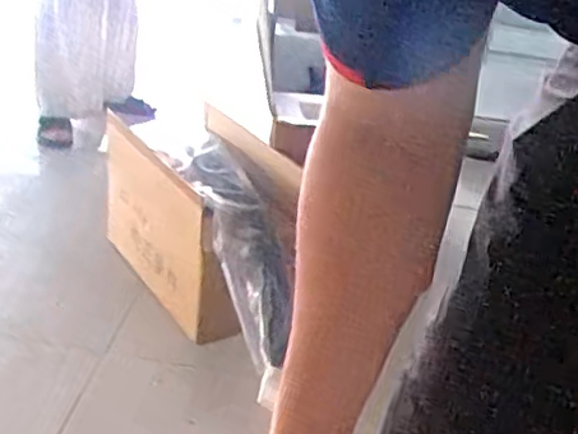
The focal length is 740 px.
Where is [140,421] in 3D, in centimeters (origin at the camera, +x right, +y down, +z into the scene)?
(-24.7, 34.2, 124.9)

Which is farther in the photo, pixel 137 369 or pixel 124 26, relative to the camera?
pixel 124 26

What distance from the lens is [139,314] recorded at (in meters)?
1.42

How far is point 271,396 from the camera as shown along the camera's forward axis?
1.10 metres

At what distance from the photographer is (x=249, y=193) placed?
4.602 feet

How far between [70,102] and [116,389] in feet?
3.76

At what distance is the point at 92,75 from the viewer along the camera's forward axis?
7.144ft

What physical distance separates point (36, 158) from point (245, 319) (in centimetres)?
112.7

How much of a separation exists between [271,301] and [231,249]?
120mm

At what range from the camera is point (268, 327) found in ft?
3.77

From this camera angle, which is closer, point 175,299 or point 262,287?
point 262,287

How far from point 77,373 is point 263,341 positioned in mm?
342

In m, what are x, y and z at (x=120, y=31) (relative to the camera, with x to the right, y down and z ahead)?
(-0.509, -0.562, 2.269)

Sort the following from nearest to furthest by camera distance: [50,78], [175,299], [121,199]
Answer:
[175,299]
[121,199]
[50,78]

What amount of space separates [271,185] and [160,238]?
0.24m

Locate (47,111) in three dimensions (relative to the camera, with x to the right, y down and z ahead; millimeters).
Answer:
(-684, -299, 2135)

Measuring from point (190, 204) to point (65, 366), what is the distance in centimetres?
38.8

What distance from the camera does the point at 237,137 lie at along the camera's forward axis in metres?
1.48

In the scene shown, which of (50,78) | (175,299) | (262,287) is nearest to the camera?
(262,287)

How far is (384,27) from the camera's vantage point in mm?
1008

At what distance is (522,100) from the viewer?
588mm

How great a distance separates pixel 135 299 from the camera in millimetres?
1444
